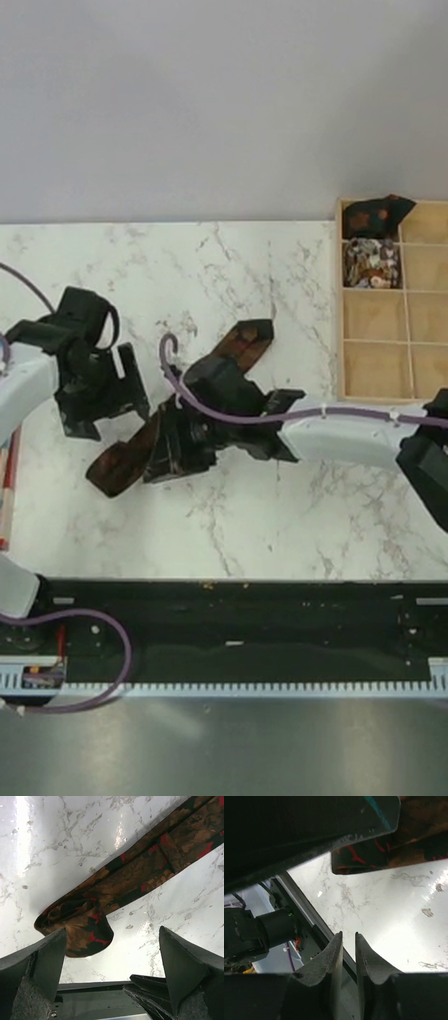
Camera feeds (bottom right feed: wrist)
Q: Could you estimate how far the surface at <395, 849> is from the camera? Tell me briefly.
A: Around 17.4cm.
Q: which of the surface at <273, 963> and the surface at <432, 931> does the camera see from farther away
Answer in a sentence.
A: The farther one is the surface at <273, 963>.
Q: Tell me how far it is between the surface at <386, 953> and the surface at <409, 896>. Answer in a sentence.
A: I'd say 7.8cm.
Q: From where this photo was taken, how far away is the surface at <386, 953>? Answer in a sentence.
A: It's 22.5cm away.
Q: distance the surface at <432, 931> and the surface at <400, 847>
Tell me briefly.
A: Approximately 8.1cm.
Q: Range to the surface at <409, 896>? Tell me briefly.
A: Around 18.1cm.
